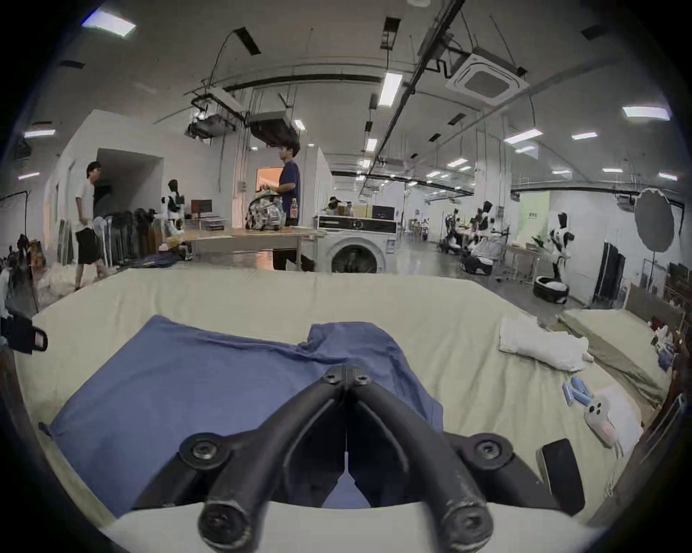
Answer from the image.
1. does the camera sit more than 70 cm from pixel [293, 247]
yes
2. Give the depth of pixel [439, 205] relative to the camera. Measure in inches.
271.0 in
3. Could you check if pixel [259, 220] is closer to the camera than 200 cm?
yes
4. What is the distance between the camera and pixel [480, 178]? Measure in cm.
525.7 cm
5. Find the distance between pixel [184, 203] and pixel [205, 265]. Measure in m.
3.316 m
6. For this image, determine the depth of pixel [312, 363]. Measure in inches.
14.5 in
